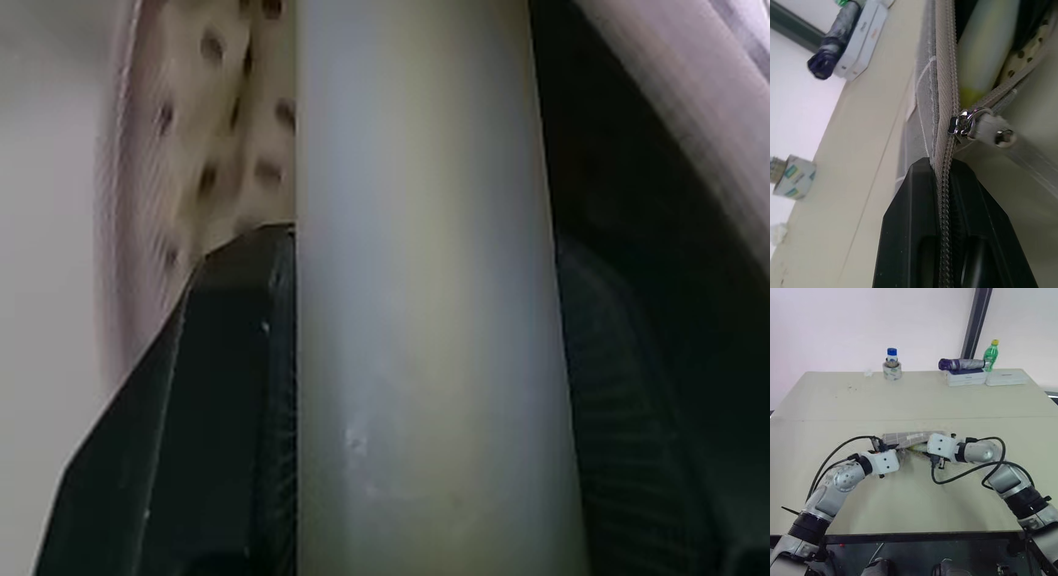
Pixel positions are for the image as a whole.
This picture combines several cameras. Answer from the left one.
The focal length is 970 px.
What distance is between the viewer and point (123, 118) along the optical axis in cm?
10.7

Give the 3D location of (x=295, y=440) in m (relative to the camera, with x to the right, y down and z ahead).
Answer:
(-0.007, 0.011, 0.071)

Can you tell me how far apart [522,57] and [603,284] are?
0.071 feet

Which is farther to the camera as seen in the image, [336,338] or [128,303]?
[128,303]

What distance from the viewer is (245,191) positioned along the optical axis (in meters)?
0.11

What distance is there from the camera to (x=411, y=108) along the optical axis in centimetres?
8.0

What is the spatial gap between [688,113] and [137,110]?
0.206 ft

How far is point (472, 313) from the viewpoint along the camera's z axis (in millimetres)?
77

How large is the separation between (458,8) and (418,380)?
0.105 feet

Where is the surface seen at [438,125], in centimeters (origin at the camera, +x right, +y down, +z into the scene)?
(0.5, -1.4, 8.0)

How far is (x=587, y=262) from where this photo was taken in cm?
7.7

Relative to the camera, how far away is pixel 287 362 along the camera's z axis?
7.3 cm

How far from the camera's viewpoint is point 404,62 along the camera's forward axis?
8.1 cm

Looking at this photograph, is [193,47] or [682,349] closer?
[682,349]

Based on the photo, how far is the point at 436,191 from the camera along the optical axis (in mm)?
79

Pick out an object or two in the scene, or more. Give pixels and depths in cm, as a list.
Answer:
- pale-yellow highlighter [422, 418]: 7.2 cm

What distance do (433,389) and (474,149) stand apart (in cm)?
2.1

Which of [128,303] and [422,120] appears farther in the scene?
[128,303]
